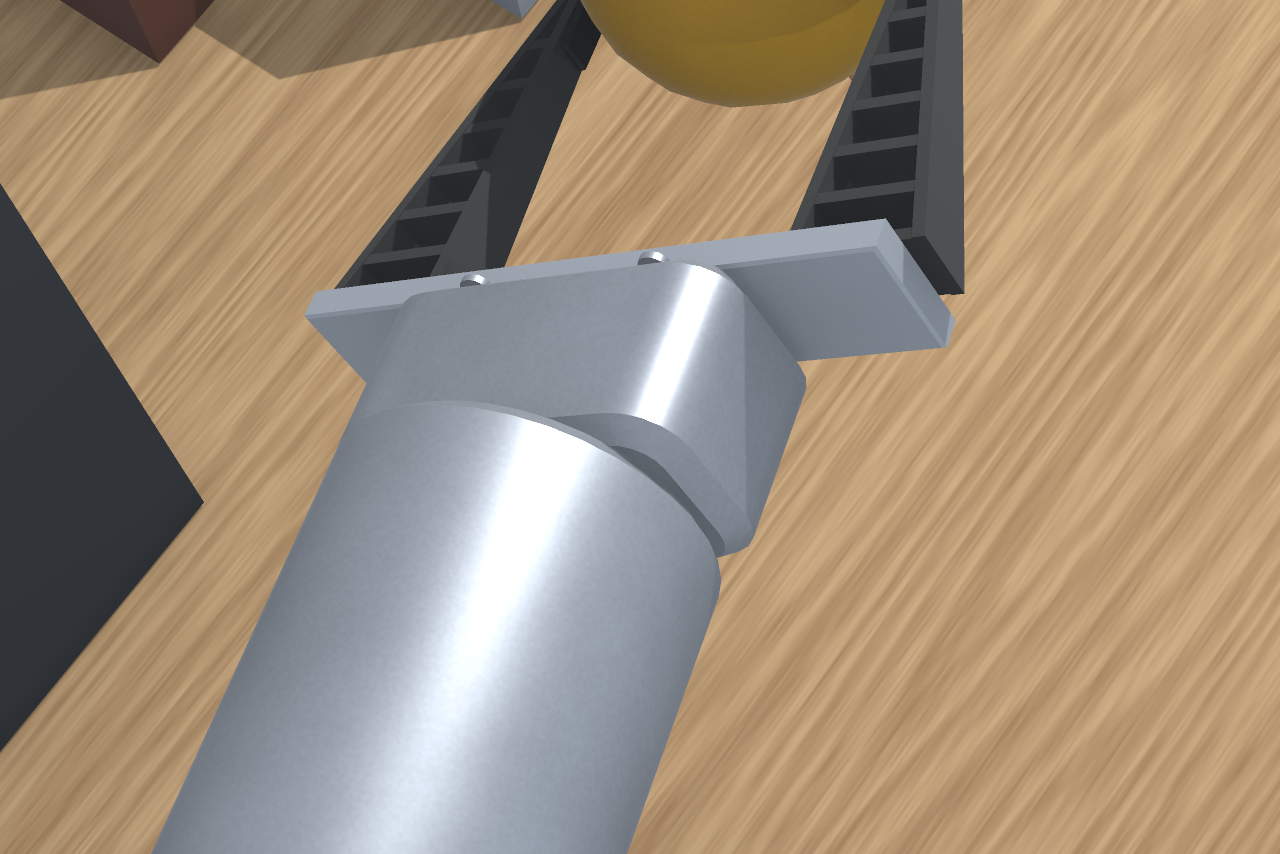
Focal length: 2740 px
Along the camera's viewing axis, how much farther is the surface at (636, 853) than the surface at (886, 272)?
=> By about 106 cm.
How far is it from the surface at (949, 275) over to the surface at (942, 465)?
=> 113 cm
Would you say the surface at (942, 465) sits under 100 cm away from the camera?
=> No.
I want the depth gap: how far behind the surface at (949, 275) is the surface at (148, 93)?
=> by 125 cm
